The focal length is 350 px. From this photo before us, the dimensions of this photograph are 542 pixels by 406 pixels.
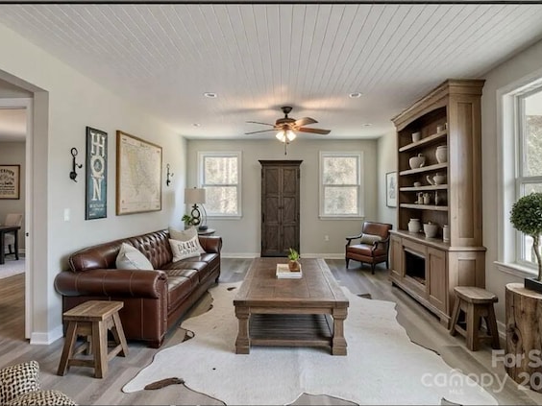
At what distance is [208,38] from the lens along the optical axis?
117 inches

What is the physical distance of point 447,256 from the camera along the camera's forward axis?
3690 millimetres

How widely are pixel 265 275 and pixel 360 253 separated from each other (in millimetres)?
2822

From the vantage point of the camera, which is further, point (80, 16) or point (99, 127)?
point (99, 127)

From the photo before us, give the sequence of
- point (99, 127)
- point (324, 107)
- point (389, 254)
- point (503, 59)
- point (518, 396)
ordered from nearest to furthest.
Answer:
1. point (518, 396)
2. point (503, 59)
3. point (99, 127)
4. point (324, 107)
5. point (389, 254)

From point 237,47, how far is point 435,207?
2.91 meters

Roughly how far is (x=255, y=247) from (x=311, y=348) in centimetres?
436

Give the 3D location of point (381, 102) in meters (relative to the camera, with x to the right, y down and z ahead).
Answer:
(1.50, -1.36, 4.70)

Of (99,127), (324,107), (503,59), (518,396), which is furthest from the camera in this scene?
(324,107)

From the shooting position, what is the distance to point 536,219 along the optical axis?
2.68 metres

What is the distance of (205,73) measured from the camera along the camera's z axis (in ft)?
12.1

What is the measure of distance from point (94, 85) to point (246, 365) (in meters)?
3.38

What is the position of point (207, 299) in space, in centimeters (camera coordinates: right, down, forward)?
(-82, 126, 461)

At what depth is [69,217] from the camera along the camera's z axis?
366cm

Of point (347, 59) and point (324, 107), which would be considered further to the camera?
point (324, 107)

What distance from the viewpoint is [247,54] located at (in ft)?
10.7

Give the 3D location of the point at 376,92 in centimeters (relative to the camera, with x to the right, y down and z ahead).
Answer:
(130, -136, 430)

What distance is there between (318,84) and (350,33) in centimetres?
120

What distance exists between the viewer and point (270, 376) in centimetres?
275

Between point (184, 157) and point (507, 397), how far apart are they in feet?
21.2

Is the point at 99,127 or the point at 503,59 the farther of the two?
the point at 99,127

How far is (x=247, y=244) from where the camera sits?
295 inches

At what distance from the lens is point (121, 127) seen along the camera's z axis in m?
4.66
